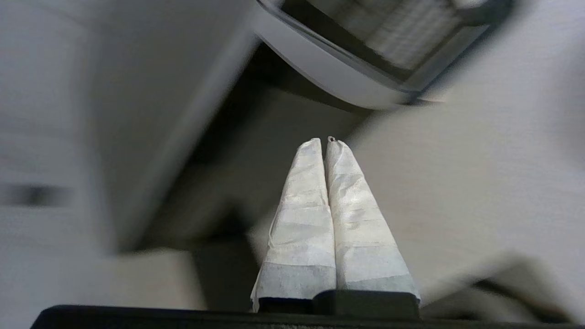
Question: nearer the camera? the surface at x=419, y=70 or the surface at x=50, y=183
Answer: surface at x=419, y=70

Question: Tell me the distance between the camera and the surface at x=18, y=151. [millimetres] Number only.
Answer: 661

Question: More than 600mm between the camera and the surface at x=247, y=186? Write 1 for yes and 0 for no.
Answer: 0

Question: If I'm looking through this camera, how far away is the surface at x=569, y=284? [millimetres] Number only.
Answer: 298

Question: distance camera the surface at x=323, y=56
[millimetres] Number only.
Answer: 245

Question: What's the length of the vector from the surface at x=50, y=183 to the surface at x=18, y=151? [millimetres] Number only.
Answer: 128

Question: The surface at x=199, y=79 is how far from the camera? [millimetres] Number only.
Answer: 251

